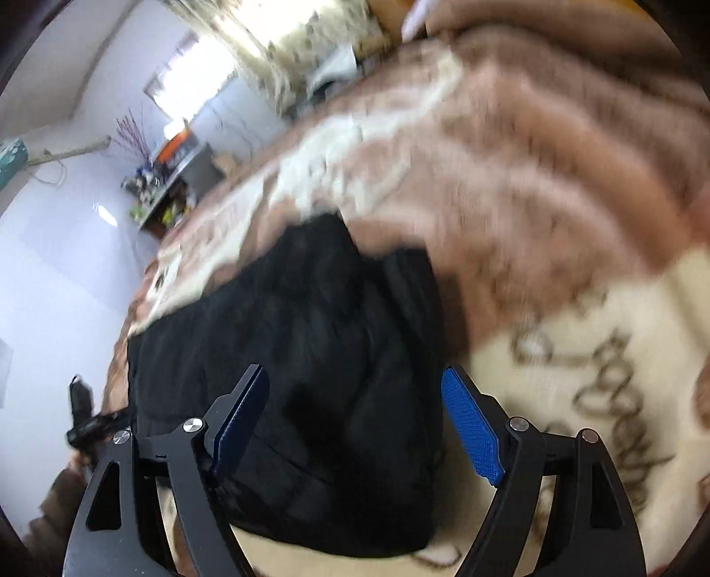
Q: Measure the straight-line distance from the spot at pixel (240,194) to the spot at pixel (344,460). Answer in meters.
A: About 0.850 m, straight-line.
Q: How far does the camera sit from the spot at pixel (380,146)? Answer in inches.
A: Depth: 16.6 in.
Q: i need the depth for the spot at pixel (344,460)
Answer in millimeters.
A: 130 mm.
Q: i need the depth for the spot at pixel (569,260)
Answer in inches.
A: That's 6.1 in.
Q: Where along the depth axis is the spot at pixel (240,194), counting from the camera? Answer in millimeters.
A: Its depth is about 780 mm.
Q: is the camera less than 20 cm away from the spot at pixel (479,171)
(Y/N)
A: N
